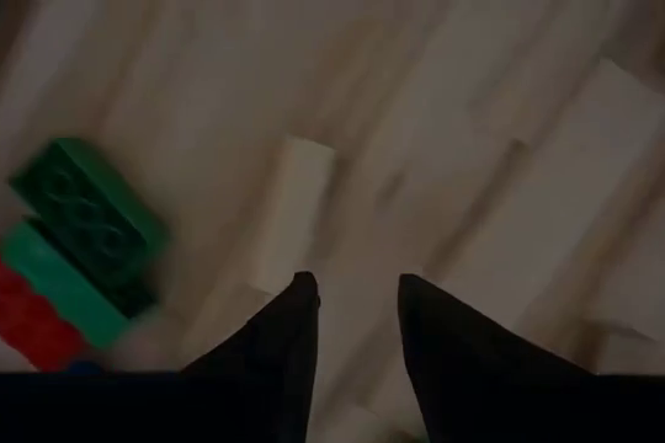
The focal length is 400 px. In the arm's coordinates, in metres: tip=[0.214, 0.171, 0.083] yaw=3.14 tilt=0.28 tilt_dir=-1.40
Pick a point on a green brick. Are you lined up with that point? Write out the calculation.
Green brick: pixel (111, 234)
Going straight down, the gripper lands at: (357, 250)
Offset right in the image ≈ -0.112 m
Offset up in the image ≈ 0.011 m
Image right, in the arm's axes = (cos(yaw), sin(yaw)) = (cos(3.14), sin(3.14)) = (-1.000, 0.002)
Image up, in the arm's axes = (-sin(yaw), cos(yaw)) = (-0.002, -1.000)
Move = offset right × image right + offset up × image up = -0.112 × (-1.000, 0.002) + 0.011 × (-0.002, -1.000) = (0.112, -0.011) m
Target = tip + move = (0.214, 0.171) + (0.112, -0.011) = (0.326, 0.160) m
Length of the move = √(0.112² + (-0.011)²) = 0.113 m
Lined up (within 0.02 m)? 0.113 ≥ 0.02, so no
